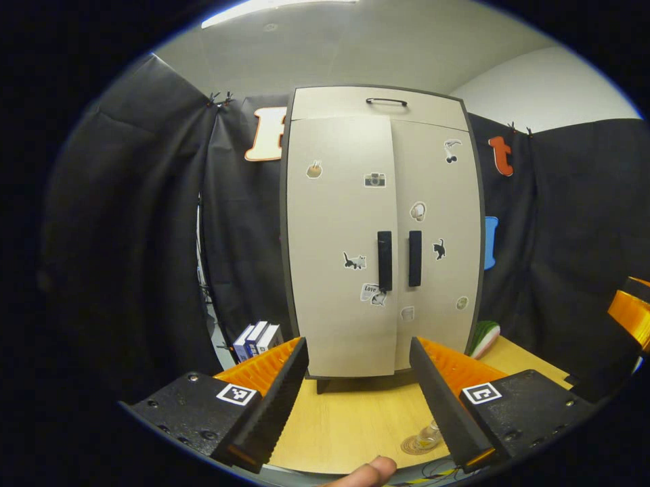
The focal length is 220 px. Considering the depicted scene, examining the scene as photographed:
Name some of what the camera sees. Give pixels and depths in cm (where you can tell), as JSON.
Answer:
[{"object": "wooden table", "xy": [360, 412]}, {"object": "cabinet", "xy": [387, 203], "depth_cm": 43.7}, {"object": "small clear bottle", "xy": [426, 436]}, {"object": "dark handles", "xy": [385, 260], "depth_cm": 43.7}]

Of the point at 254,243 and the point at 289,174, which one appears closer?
the point at 289,174

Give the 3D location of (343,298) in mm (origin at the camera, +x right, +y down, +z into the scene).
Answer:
(39, 140, 469)

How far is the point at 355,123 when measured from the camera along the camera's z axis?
43.7cm

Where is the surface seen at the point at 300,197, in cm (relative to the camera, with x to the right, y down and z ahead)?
(-5.6, -11.6, 46.7)

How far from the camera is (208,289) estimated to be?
80.8 cm

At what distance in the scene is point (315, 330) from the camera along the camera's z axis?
489 millimetres

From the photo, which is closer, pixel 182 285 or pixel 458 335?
pixel 458 335

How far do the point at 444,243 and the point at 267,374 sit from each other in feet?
1.588

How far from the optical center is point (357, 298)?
1.522 ft

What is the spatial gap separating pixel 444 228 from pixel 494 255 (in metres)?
0.627

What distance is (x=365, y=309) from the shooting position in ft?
1.520

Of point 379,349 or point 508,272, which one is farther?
point 508,272

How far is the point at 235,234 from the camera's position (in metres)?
0.828

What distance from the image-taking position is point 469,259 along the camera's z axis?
449 millimetres

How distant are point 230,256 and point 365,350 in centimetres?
65.0

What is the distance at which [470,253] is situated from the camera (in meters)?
0.448

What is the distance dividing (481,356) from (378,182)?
0.875 metres
